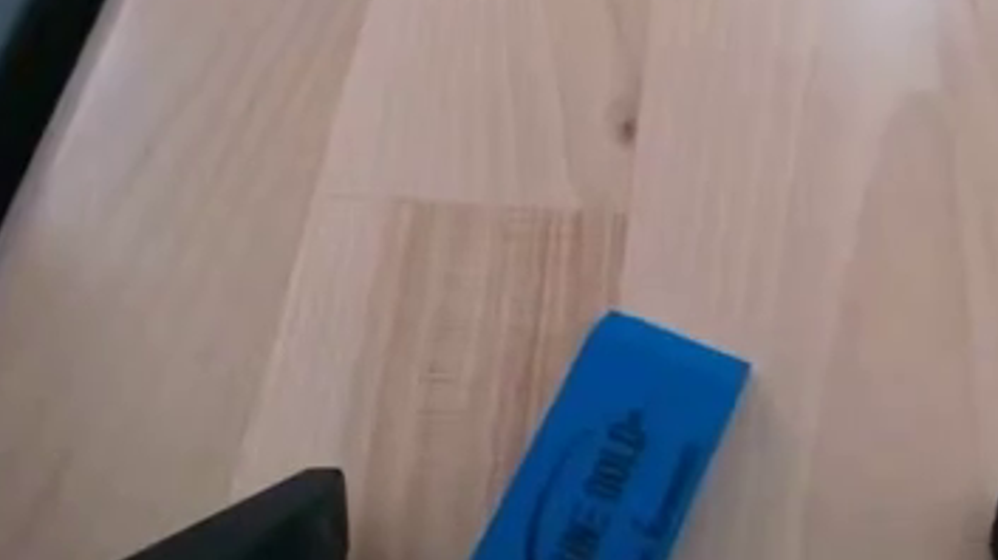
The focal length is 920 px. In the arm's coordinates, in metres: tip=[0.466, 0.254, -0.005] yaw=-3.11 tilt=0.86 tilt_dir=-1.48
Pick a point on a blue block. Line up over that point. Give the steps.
Blue block: at (592, 516)
Going straight down, the gripper lands at: (683, 527)
Offset right in the picture ≈ -0.010 m
Offset up in the picture ≈ -0.002 m
Picture right, in the arm's axes = (cos(yaw), sin(yaw)) = (cos(-3.11), sin(-3.11)) = (-1.000, -0.032)
Picture up, in the arm's axes = (-sin(yaw), cos(yaw)) = (0.032, -1.000)
Move = offset right × picture right + offset up × picture up = -0.010 × (-1.000, -0.032) + (-0.002) × (0.032, -1.000) = (0.010, 0.002) m
Target = tip + move = (0.466, 0.254) + (0.010, 0.002) = (0.476, 0.256) m
Length of the move = √(0.010² + 0.002²) = 0.010 m
Already lined up (within 0.02 m)? 0.010 < 0.02, so yes
